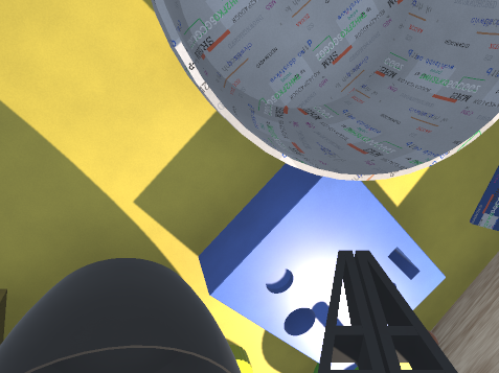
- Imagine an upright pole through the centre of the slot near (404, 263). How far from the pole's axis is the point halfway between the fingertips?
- about 13.1 centimeters
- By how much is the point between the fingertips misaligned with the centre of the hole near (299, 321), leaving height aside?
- about 11.2 centimeters
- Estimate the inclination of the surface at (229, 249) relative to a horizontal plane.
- about 90°
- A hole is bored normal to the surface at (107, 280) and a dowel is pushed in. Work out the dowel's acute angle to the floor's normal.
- about 79°
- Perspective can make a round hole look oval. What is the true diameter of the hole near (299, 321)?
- about 2.3 centimeters
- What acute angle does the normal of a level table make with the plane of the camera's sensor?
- about 65°
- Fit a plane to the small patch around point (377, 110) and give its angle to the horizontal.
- about 74°
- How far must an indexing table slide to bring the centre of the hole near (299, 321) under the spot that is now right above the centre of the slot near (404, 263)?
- about 8.3 centimeters
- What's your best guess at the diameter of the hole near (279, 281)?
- about 1.8 centimeters
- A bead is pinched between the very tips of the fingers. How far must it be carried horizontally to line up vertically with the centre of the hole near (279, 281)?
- about 7.4 centimeters
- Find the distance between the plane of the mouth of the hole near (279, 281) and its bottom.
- about 0.5 centimeters
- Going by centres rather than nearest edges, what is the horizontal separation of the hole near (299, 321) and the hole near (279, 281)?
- about 3.9 centimeters
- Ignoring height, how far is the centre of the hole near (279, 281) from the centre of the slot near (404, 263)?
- about 9.3 centimeters
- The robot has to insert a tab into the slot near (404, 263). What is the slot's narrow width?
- about 1.0 centimeters
